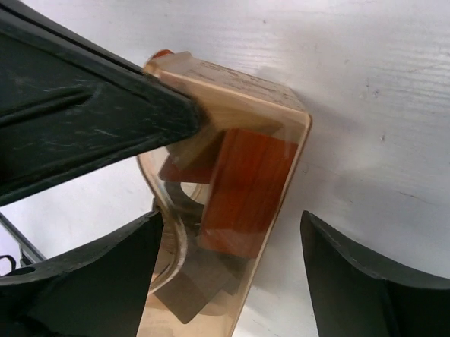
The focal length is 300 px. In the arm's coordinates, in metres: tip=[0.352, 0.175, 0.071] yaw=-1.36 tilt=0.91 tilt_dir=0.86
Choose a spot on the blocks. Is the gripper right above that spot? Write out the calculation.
Blocks: pixel (228, 190)
Spot straight below the gripper: (230, 219)
Offset right in the picture ≈ 0.012 m
Offset up in the picture ≈ 0.020 m
Picture right, in the arm's axes = (cos(yaw), sin(yaw)) = (cos(-1.36), sin(-1.36)) = (0.209, -0.978)
Picture up, in the arm's axes = (-sin(yaw), cos(yaw)) = (0.978, 0.209)
Move = offset right × picture right + offset up × picture up = 0.012 × (0.209, -0.978) + 0.020 × (0.978, 0.209) = (0.022, -0.008) m
Target = tip + move = (0.352, 0.175) + (0.022, -0.008) = (0.374, 0.167) m
Distance to move = √(0.022² + (-0.008)²) = 0.023 m
Lined up (within 0.02 m)? 0.023 ≥ 0.02, so no
